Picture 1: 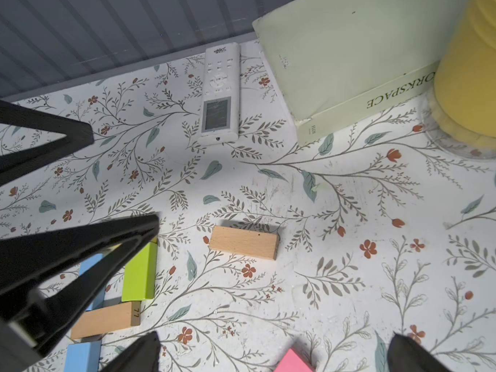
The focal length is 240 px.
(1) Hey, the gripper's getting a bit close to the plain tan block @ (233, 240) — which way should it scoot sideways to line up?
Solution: left
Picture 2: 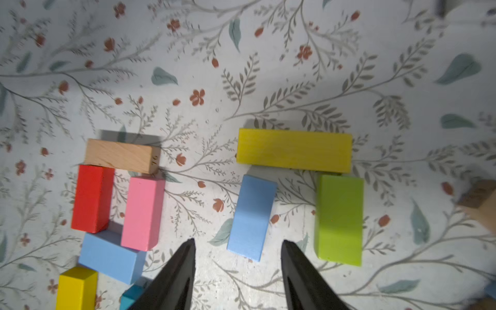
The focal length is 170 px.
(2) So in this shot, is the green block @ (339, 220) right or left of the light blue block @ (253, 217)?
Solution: right
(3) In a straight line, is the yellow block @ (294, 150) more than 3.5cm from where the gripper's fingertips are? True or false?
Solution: true
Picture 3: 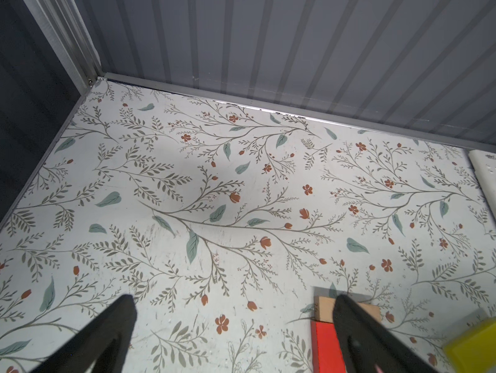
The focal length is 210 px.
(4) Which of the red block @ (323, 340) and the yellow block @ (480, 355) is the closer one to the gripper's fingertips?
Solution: the red block
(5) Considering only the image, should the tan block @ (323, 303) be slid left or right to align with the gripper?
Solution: left
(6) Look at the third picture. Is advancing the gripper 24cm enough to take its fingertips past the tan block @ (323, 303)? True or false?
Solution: true
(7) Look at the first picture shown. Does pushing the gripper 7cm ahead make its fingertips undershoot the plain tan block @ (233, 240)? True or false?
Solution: true
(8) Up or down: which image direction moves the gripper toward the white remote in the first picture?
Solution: up
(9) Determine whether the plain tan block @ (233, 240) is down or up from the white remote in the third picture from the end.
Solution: down
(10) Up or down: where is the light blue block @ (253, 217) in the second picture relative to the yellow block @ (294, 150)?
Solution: down
